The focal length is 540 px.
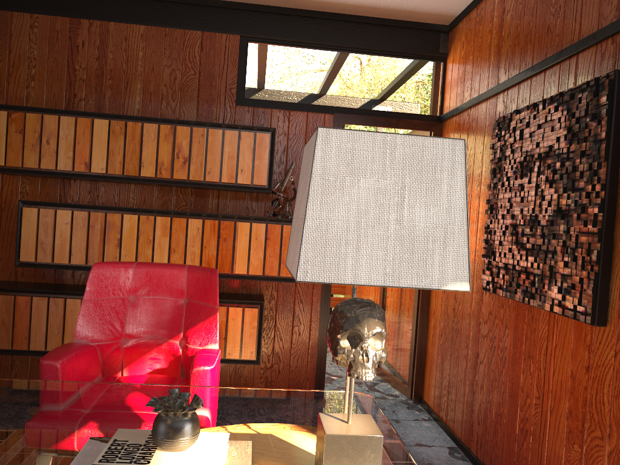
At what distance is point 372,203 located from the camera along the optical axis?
3.12 feet

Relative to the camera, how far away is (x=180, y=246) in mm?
3187

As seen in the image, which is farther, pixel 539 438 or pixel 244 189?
pixel 244 189

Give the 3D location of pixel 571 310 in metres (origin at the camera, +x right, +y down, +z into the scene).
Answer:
(0.94, 0.28, 1.93)

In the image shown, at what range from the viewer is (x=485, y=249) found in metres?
2.68

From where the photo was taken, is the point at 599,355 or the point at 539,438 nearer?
the point at 599,355

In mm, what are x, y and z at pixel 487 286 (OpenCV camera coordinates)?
(872, 263, 2636)

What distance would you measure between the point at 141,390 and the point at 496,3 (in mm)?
2624

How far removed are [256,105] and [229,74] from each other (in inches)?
10.4

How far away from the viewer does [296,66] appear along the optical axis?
3.57m

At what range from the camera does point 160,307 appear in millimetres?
2460

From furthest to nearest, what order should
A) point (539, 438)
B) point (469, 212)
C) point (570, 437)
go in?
point (469, 212) → point (539, 438) → point (570, 437)

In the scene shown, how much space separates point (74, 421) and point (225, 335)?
1866 mm

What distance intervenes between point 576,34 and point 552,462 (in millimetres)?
1696

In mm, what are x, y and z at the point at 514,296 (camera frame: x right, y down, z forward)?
(901, 281, 2361)

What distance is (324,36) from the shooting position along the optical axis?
11.7 feet

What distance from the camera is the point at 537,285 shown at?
2.18 metres

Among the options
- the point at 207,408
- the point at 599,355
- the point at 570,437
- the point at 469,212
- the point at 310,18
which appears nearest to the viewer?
the point at 207,408

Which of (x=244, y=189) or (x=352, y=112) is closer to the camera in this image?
(x=244, y=189)

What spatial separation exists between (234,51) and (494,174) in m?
1.87

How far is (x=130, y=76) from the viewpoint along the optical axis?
3.44 meters

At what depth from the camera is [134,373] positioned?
2443mm

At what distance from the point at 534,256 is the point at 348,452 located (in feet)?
4.77
